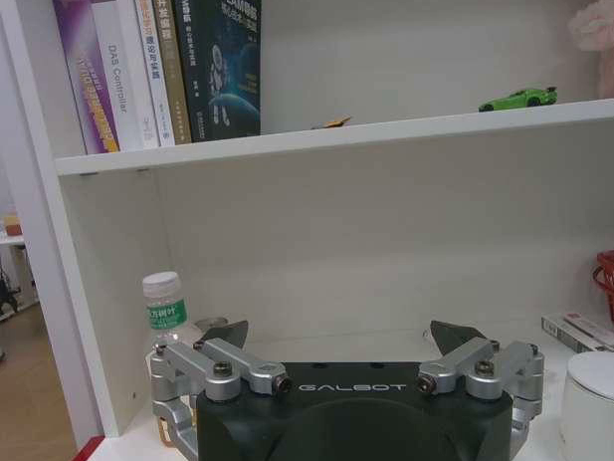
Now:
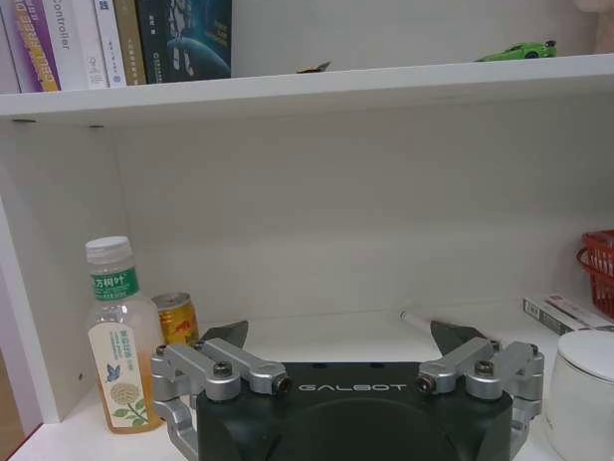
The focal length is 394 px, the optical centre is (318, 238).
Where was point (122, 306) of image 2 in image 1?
[174, 333]
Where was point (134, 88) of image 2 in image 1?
[181, 146]
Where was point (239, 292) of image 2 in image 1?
[270, 314]
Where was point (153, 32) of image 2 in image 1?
[197, 94]
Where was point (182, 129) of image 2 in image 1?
[217, 168]
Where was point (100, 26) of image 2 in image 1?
[152, 92]
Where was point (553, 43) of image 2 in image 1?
[554, 88]
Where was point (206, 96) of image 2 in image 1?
[245, 151]
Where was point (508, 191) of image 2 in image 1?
[522, 215]
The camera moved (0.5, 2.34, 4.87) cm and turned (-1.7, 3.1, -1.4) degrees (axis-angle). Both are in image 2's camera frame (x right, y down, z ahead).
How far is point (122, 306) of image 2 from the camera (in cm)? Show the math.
Same point in image 1: (174, 333)
Lens distortion: small
Corrected for the turn = (174, 333) rotated by (1.7, -3.1, 1.4) degrees = (148, 319)
Disparity in x = 148 - 122 = 26 px
Pixels from centre = 148 - 318 = -170 px
Depth = (focal length * move right - pixels from centre * move ahead) / disparity = (394 * 0.5 - (-170) * 4.87) / 26 = (197 - (-827.9)) / 26 = 1024.9 / 26 = 39.4 cm
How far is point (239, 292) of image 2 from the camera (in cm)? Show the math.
Same point in image 1: (270, 314)
Lens distortion: small
Corrected for the turn = (270, 314) rotated by (1.7, -3.1, 1.4) degrees = (247, 301)
Disparity in y = 301 - 292 = 9 px, too small to triangulate
Estimated depth ~ 65.6 cm
